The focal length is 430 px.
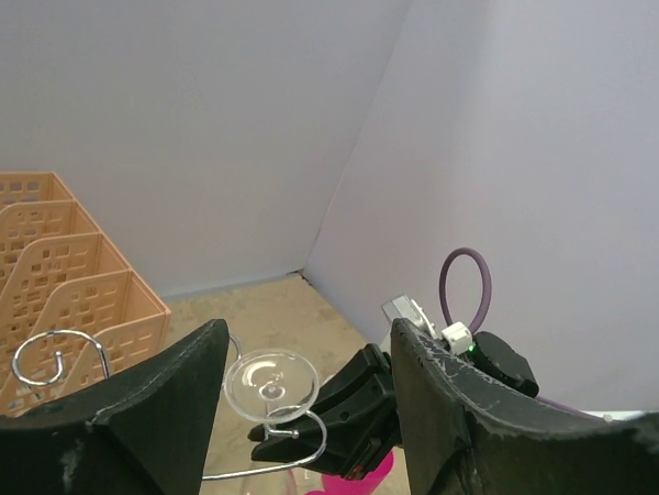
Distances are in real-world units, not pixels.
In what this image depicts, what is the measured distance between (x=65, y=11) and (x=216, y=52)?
0.21 metres

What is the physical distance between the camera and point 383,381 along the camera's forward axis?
0.34m

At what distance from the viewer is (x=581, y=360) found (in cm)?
73.1

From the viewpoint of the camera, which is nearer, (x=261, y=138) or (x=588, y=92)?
(x=588, y=92)

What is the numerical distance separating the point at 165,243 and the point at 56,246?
0.32m

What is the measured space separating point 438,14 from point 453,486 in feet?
3.11

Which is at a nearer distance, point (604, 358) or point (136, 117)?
point (136, 117)

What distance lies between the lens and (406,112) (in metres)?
0.92

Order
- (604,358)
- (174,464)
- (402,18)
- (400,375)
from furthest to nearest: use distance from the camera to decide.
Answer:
(402,18), (604,358), (400,375), (174,464)

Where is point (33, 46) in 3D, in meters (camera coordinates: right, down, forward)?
(-0.361, -0.244, 0.522)

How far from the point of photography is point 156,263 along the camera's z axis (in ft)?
2.72

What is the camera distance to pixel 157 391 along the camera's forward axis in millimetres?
85

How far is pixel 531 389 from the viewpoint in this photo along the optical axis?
1.162ft

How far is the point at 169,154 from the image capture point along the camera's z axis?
0.72 m

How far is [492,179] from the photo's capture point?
0.81 meters

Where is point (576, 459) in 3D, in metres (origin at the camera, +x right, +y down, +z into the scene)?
(0.026, 0.022, 0.044)

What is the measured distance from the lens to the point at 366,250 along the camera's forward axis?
1033 mm

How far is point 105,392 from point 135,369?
1.4cm

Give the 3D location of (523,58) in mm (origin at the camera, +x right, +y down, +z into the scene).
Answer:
(343, -334, 753)

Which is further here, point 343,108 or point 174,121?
point 343,108

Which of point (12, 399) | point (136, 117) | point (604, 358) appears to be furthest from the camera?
point (604, 358)

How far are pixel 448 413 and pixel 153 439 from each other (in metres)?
0.06

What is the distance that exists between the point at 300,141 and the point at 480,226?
0.41 metres
